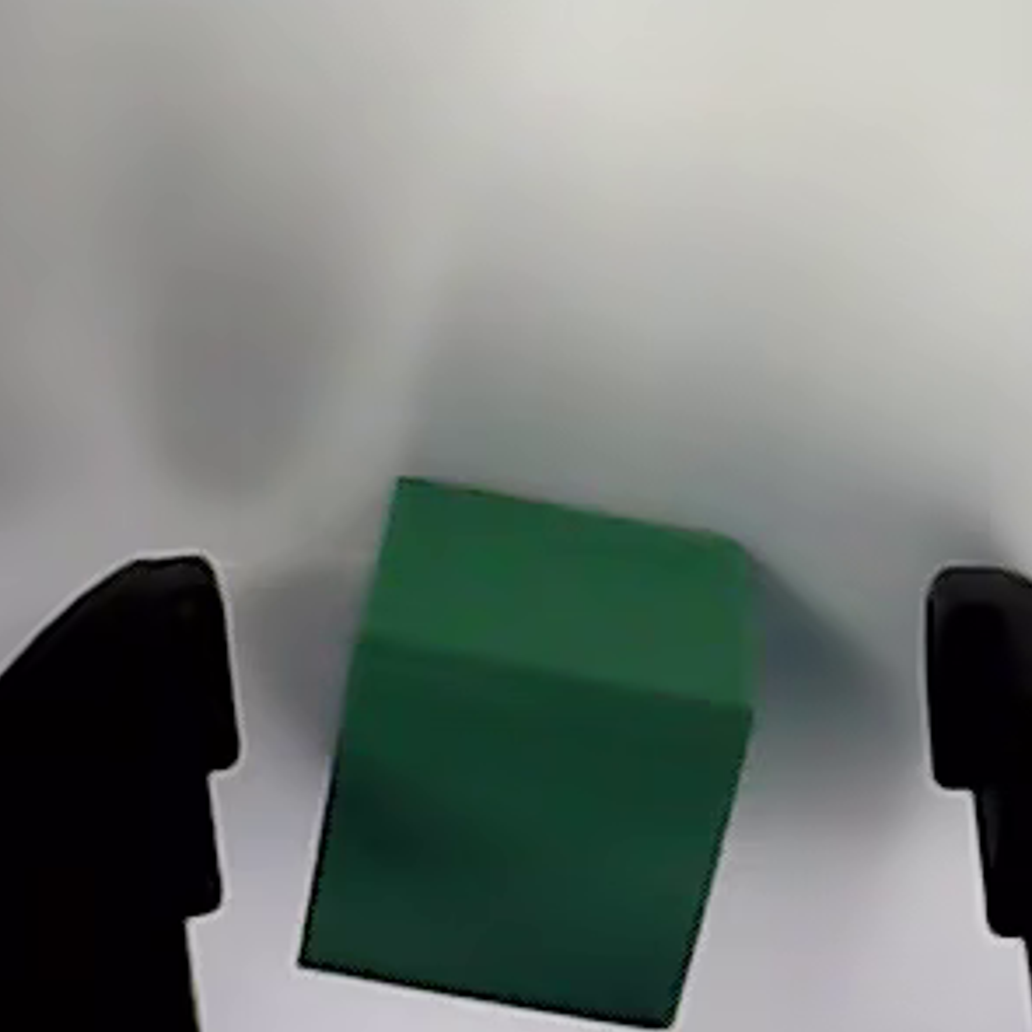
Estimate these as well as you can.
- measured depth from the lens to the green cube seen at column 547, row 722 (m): 0.09
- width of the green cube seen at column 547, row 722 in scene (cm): 2
